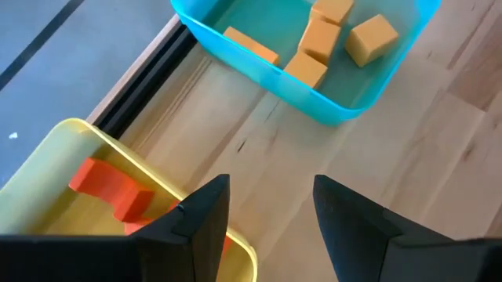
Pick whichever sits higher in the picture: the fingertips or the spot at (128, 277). the fingertips
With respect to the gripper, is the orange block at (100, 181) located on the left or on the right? left
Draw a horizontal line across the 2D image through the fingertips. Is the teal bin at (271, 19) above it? yes
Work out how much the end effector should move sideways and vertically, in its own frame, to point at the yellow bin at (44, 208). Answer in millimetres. 203 left; 81 down
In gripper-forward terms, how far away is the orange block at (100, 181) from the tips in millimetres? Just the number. 101
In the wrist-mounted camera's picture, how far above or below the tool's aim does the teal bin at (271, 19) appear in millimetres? 87 up
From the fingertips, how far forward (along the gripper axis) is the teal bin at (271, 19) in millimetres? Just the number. 204
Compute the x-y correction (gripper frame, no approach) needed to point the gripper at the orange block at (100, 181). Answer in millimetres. 146 left; 52 down
